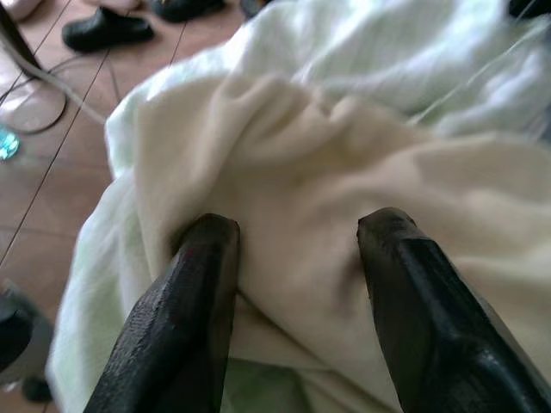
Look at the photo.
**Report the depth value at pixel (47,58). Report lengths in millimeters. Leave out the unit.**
984

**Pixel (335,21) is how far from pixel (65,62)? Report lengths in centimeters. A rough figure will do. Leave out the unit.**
105

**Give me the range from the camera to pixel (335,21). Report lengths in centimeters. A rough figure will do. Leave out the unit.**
20

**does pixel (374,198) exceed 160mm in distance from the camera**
No.

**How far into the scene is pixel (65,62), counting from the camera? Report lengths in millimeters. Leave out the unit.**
985

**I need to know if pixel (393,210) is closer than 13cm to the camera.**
Yes.

